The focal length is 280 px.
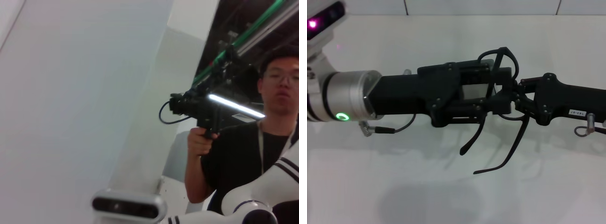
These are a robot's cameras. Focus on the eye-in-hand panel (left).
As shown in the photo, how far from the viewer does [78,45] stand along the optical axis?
75.6 centimetres

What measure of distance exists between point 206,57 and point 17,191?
4195 millimetres

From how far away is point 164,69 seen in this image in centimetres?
165.9

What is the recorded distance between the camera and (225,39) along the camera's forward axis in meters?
4.291

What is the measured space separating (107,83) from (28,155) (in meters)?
0.263

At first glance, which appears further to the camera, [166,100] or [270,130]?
[166,100]

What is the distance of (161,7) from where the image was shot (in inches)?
32.80

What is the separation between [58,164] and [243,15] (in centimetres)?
388.4

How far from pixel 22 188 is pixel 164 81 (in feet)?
3.624

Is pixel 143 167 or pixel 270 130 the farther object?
pixel 143 167

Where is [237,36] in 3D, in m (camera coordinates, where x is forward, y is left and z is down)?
(4.183, -1.328, -1.120)

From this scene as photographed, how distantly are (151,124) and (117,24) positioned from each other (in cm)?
84.3

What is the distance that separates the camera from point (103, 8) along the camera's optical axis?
79.1cm

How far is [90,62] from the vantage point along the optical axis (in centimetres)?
75.5

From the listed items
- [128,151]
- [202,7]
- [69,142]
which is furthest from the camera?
[202,7]

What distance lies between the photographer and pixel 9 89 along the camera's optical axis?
0.702 meters

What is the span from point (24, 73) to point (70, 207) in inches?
13.66

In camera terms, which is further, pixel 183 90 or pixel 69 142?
pixel 183 90

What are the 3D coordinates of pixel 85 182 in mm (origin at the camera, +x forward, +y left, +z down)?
(699, 149, 169)

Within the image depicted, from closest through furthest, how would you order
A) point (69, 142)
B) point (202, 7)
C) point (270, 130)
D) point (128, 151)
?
point (69, 142) → point (270, 130) → point (128, 151) → point (202, 7)

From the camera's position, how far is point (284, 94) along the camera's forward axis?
87.6 centimetres

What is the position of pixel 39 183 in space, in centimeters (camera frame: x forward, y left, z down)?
(68.2, 25.4, 16.8)

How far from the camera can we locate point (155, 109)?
1.593 metres
